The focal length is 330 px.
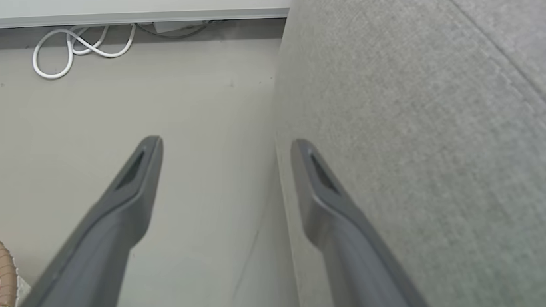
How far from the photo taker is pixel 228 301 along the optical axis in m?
0.37

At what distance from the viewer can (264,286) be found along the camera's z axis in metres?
0.39

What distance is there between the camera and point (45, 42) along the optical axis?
605 millimetres

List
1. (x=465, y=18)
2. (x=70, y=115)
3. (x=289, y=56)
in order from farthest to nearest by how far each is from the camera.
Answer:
(x=70, y=115), (x=289, y=56), (x=465, y=18)

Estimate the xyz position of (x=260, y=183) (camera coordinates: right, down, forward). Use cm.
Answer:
(-1.8, 4.2, 46.6)

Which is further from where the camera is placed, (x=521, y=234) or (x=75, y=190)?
(x=75, y=190)

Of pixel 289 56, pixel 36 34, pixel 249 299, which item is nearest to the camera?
pixel 289 56

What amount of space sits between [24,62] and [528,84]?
0.74 m

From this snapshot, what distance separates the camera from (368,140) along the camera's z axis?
155 millimetres

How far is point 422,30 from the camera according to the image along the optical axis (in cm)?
14.2

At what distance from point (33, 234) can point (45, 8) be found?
1.334ft

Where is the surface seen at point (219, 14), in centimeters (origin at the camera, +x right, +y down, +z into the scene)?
(-10.0, -26.5, 59.2)

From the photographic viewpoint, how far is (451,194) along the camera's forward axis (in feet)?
0.37

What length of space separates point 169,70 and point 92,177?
252 millimetres

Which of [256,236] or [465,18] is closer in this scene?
[465,18]

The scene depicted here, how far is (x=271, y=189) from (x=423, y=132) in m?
0.34

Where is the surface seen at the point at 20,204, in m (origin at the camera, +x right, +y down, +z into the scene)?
(-0.342, 0.072, 0.402)

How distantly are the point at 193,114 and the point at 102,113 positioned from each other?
0.15 meters

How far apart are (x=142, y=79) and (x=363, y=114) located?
19.97 inches

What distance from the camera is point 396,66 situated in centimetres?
14.7

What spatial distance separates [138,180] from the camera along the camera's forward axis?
3.23 inches

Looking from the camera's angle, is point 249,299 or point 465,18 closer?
point 465,18

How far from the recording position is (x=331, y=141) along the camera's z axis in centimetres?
18.9
